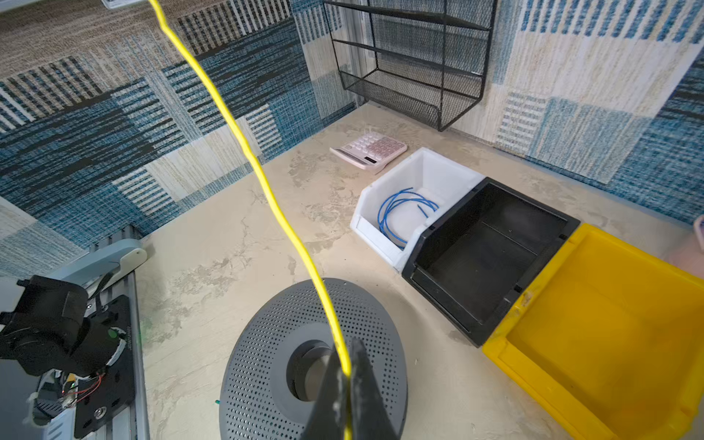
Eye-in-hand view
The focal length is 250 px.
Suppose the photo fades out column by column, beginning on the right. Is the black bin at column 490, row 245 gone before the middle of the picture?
Yes
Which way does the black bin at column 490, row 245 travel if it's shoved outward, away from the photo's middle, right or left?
Right
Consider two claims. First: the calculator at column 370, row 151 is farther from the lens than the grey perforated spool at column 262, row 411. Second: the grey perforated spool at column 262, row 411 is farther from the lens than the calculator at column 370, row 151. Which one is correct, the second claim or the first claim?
The first claim
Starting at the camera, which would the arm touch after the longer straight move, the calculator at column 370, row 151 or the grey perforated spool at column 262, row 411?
The calculator
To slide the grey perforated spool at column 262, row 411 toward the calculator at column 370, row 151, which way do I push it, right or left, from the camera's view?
Right
